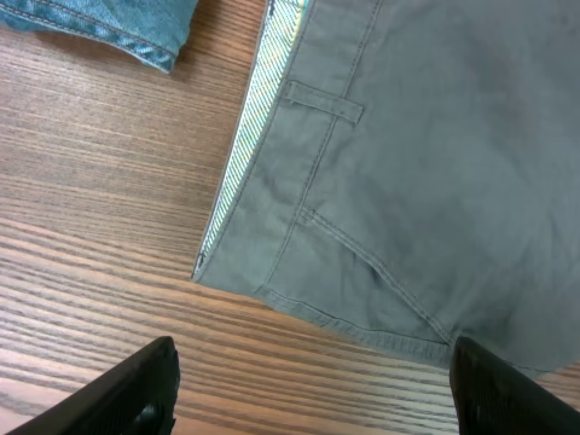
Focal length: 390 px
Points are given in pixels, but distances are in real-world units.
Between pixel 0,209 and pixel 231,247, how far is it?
0.130 m

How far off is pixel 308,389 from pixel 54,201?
0.203 m

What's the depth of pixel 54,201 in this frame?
0.235 m

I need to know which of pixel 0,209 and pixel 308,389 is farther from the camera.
pixel 308,389

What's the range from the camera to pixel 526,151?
0.257 m

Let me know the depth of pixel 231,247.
0.248 m

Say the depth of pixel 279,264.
0.251 m

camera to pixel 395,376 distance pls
0.284 m

